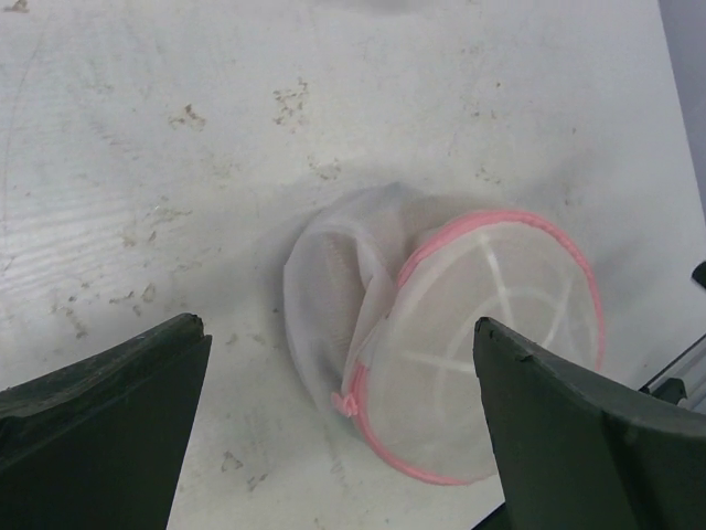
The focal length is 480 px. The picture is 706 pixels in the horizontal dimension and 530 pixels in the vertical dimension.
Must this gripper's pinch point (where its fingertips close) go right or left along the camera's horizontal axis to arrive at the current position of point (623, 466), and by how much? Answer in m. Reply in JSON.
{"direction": "right", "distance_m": 0.042}

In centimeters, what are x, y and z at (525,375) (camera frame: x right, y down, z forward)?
(3.7, 2.4, 10.2)

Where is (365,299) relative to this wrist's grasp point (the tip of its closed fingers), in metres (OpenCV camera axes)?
(0.011, -0.001, 0.089)

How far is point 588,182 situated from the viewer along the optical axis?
1.568 feet

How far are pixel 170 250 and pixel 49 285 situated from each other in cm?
6.3

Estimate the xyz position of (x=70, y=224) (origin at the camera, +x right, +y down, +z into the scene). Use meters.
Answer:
(-0.149, -0.021, 0.250)

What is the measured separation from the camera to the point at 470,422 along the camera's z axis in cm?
24.0

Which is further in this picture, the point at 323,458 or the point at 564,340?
the point at 323,458

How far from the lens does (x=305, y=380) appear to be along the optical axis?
291 millimetres

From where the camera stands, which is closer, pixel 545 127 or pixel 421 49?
pixel 421 49

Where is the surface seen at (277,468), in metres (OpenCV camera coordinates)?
(-0.048, 0.129, 0.299)

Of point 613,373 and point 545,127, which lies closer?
point 545,127

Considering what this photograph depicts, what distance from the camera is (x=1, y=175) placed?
237 mm

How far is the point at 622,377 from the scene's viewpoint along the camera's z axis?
0.490 metres

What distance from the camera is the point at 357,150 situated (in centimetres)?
34.2

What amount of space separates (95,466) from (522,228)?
8.36 inches

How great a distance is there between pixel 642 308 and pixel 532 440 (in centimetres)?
50.1

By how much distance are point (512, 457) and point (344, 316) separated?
145 mm

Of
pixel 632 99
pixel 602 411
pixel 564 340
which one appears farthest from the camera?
pixel 632 99

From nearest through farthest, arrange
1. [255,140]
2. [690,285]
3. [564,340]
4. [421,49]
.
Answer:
[564,340] < [255,140] < [421,49] < [690,285]

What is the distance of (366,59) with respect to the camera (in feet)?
1.150

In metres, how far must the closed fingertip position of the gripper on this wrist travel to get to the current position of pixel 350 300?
0.100

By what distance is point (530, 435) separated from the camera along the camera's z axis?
3.89 inches

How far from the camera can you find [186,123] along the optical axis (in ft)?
0.930

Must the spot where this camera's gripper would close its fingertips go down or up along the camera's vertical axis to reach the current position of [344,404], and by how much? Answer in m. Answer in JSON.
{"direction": "down", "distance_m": 0.048}

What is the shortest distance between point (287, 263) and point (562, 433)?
9.44 inches

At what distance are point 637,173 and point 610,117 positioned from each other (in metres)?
0.072
